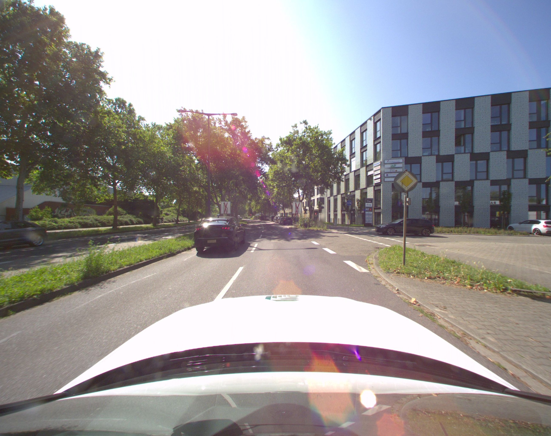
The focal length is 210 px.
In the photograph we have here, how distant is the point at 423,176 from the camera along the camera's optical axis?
29.9 metres

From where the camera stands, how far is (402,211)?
30.6 metres

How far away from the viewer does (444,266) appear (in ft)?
18.3

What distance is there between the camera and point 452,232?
64.2 ft

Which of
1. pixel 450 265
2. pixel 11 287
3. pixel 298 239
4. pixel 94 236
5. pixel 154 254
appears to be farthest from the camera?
pixel 94 236

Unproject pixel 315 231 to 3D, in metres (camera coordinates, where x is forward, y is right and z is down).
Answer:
(20.58, 3.60, 1.49)

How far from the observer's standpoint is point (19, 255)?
30.2 feet

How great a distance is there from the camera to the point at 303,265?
6.49m

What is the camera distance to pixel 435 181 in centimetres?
2956

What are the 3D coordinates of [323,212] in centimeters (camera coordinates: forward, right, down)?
(5961, 1260, -122)

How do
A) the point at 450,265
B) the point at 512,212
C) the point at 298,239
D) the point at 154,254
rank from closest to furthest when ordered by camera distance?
the point at 450,265, the point at 154,254, the point at 298,239, the point at 512,212

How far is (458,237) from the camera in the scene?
15.9 m

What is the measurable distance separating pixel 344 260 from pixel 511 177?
3618cm

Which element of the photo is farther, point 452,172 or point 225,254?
point 452,172

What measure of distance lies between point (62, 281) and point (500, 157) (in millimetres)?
42561

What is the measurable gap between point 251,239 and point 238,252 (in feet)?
18.0

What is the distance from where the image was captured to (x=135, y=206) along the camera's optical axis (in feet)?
156

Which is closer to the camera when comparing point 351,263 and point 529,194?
point 351,263

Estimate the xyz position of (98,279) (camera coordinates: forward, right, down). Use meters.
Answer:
(5.24, -4.60, 1.58)

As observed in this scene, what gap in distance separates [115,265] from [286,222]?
31.4 metres

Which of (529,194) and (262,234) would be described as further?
(529,194)

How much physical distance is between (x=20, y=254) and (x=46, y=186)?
16210mm

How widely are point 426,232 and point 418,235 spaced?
63 centimetres
